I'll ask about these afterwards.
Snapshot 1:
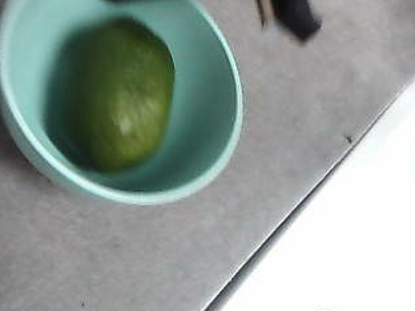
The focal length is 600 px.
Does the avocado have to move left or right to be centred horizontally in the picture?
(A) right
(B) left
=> (A)
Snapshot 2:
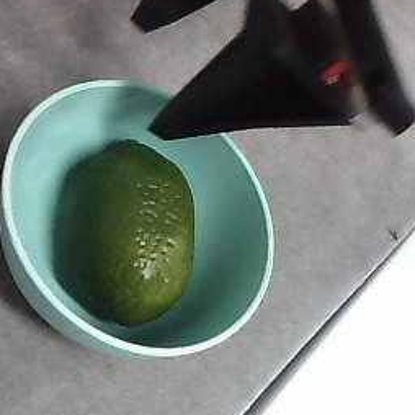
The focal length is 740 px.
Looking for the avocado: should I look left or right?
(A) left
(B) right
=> (A)
